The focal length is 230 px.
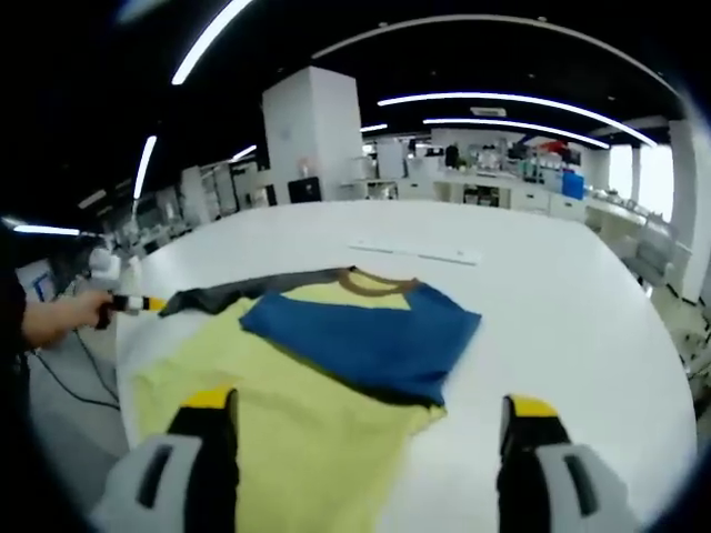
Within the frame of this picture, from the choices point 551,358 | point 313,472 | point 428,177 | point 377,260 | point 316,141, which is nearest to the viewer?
point 313,472

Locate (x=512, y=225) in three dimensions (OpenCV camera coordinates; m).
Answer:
(0.448, -0.184, 0.598)

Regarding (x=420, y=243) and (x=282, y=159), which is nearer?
(x=420, y=243)

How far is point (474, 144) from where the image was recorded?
463.9cm

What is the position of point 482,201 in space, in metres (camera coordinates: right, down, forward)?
(2.325, -1.687, 4.040)

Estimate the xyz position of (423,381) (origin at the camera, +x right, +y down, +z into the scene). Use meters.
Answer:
(0.052, 0.086, 0.193)

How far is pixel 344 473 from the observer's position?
12.8cm

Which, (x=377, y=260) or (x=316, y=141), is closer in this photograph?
(x=377, y=260)

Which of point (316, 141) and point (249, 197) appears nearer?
point (316, 141)

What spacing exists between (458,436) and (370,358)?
11.7cm

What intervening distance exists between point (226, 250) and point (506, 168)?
5880mm

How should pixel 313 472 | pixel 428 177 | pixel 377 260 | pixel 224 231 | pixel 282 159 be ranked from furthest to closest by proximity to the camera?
pixel 282 159, pixel 428 177, pixel 224 231, pixel 377 260, pixel 313 472

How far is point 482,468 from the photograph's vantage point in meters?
0.117

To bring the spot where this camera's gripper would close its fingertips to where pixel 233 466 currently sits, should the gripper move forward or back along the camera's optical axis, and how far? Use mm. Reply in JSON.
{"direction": "back", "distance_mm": 74}

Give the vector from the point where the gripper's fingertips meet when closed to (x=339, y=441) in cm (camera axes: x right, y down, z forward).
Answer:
(-3.2, 6.6, 2.5)

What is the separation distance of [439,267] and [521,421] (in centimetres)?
36.2

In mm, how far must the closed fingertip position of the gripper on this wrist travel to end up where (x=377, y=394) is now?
82

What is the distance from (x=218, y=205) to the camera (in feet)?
16.023

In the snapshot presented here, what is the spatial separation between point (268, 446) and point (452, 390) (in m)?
0.173

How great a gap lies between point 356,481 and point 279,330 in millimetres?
205

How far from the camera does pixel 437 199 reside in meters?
2.310

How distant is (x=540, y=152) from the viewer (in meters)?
3.590

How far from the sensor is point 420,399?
0.182 metres

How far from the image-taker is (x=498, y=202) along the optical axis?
3.872m

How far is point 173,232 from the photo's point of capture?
4.009 metres

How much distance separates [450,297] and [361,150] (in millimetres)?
3688

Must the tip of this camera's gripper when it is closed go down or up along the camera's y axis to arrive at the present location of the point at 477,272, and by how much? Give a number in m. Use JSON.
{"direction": "up", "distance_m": 0.079}
